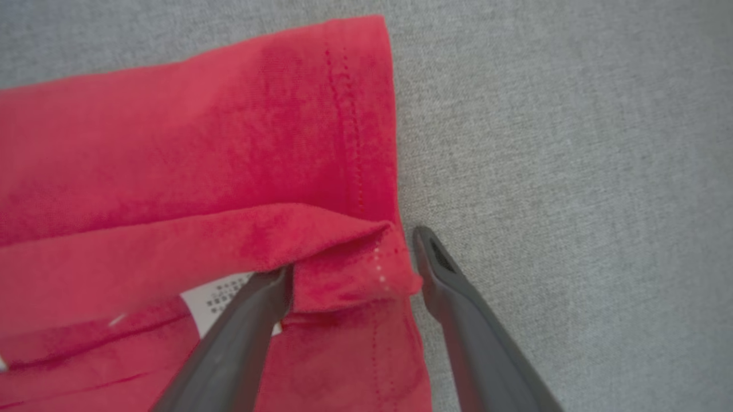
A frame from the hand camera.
Is the surface at (x=302, y=220) in front of the surface at (x=647, y=195), as seen from the camera?
Yes
Tell me the distance from the viewpoint to the surface at (x=560, y=208). Use inches.
About 4.1 in from the camera.
Depth-wise, which is further back, the surface at (x=476, y=308) or the surface at (x=486, y=122)?
It's the surface at (x=486, y=122).
What's the distance between the surface at (x=302, y=220) and the surface at (x=551, y=377) (inches)?
It's about 4.6 in.
At what distance from the camera does the surface at (x=416, y=38) appear (inches)?
Approximately 3.9 in.
What distance is the surface at (x=551, y=377) from the camera at (inches)?
Close to 4.3 in.
